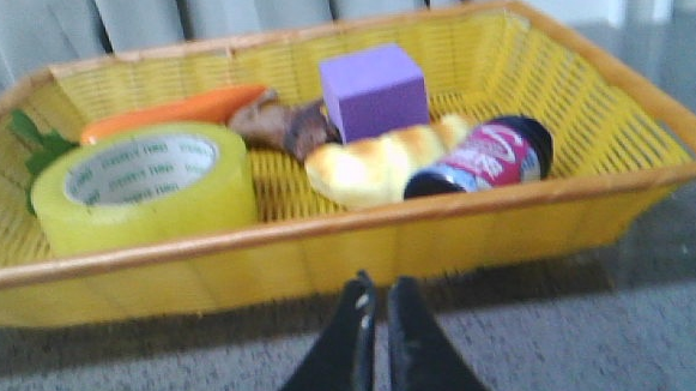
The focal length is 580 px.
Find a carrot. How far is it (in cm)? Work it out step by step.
Location: (216, 106)
Edge pixels: (80, 137), (258, 97)
Size in the image = sqrt((258 - 80)^2 + (137 - 97)^2) = 182 px
Actual size: about 12.7 cm
Depth = focal length * actual size / size in the image = 580 * 12.7 / 182 = 40.5 cm
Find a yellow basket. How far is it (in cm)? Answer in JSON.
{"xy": [492, 58], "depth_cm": 47.5}
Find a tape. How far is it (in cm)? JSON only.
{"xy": [155, 184], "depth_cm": 37.2}
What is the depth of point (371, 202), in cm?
33.9
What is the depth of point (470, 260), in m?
0.279
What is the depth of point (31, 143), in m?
0.408
